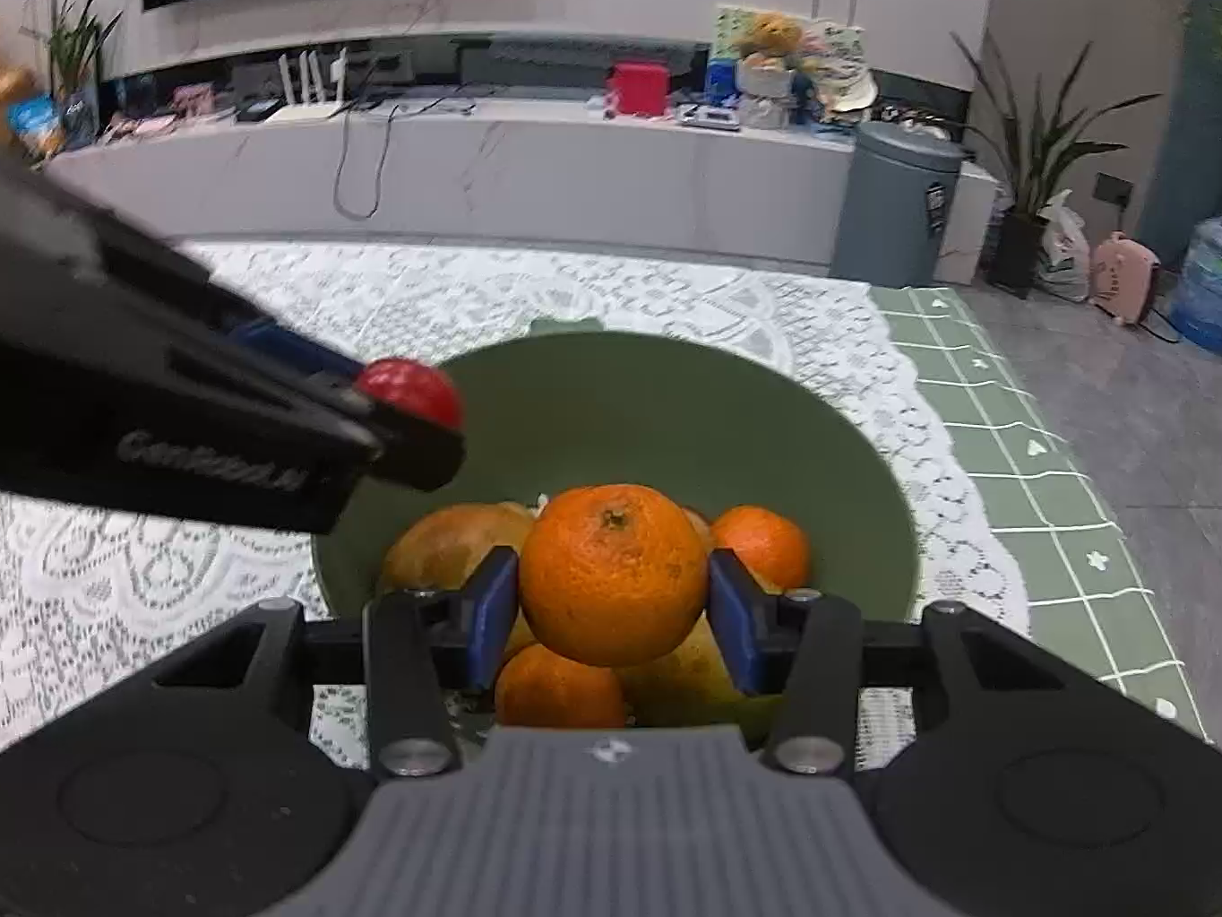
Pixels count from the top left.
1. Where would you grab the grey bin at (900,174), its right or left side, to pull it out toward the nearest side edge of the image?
right
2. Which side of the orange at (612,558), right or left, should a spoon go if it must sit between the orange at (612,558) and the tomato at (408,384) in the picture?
left
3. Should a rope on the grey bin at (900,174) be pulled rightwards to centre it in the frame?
no
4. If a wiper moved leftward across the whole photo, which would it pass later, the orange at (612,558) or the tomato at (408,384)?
the tomato
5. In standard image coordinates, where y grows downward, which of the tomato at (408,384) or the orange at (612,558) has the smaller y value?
the tomato
